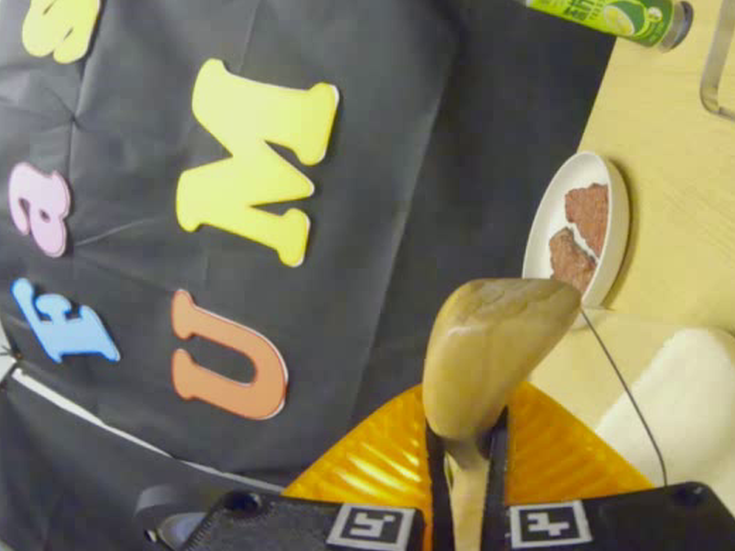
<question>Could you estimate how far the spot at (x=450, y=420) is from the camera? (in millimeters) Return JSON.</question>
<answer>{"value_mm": 105}</answer>
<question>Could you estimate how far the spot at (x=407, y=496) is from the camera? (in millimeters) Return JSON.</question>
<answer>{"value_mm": 84}</answer>
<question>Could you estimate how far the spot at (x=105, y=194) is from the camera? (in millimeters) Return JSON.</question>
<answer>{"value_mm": 830}</answer>
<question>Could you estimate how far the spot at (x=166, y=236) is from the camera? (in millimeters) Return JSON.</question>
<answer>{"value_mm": 849}</answer>
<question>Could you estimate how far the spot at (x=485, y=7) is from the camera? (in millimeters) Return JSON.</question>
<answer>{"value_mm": 542}</answer>
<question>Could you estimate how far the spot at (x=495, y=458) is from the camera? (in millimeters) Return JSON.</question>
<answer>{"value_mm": 93}</answer>
